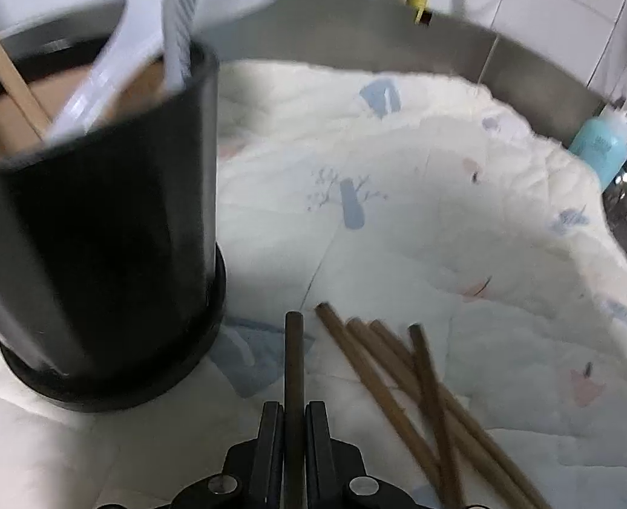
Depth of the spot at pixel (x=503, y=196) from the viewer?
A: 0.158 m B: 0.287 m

B

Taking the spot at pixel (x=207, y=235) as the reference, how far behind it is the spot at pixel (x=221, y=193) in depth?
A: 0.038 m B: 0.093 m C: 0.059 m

B

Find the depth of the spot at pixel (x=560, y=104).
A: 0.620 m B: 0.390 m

B

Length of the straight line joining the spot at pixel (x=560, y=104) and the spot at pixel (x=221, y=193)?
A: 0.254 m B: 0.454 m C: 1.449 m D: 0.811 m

B

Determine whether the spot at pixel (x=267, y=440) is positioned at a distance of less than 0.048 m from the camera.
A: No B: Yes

A

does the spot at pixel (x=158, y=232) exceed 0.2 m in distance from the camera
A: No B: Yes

A

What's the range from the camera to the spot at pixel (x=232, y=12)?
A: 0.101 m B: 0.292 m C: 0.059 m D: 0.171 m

A

